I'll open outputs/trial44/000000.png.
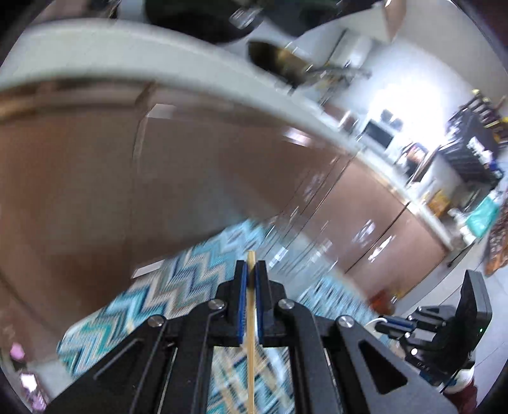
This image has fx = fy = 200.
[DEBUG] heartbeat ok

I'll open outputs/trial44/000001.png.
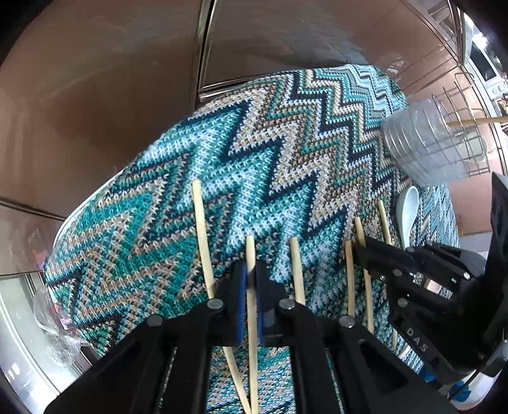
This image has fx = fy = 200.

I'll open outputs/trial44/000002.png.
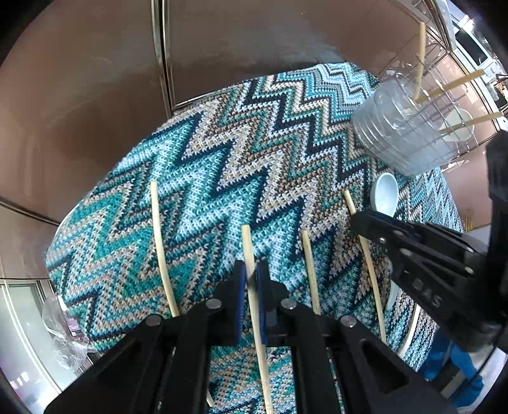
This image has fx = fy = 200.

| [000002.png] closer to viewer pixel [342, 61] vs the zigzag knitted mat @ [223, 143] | the zigzag knitted mat @ [223, 143] |
